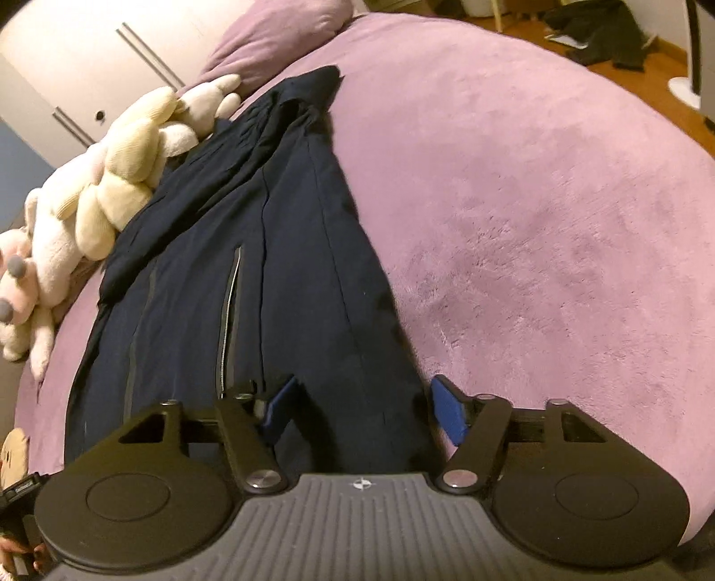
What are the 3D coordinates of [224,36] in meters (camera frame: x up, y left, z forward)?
(0.807, 0.418, 0.693)

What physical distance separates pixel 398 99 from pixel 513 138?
16.9 cm

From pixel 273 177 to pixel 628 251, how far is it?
28.1cm

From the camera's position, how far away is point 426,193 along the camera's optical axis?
194 millimetres

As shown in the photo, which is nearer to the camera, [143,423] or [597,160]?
[143,423]

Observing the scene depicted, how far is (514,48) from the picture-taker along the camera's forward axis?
25.1 cm

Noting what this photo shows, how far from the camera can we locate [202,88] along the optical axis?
2.216 feet

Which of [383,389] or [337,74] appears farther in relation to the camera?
[337,74]

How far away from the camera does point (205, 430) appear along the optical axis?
0.078 m

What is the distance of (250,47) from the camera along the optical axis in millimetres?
659

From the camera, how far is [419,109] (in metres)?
0.259

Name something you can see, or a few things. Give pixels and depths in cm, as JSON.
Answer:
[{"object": "toys", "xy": [111, 187], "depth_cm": 60.7}, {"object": "bed", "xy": [536, 201], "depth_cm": 15.1}]

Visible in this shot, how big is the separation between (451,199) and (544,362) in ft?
0.341

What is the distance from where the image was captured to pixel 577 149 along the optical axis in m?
0.150

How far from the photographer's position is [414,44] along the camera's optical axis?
0.374m

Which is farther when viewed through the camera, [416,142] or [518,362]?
[416,142]

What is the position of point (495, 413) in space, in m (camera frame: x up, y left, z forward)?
(-0.029, -0.036, 0.082)
